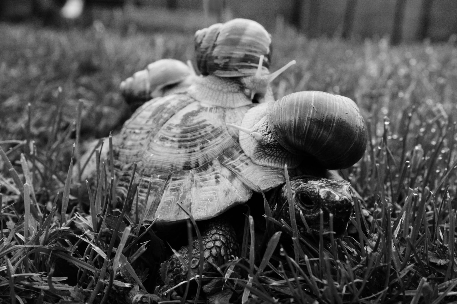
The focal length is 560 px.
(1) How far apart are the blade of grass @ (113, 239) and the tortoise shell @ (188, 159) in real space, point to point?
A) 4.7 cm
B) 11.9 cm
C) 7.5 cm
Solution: A)
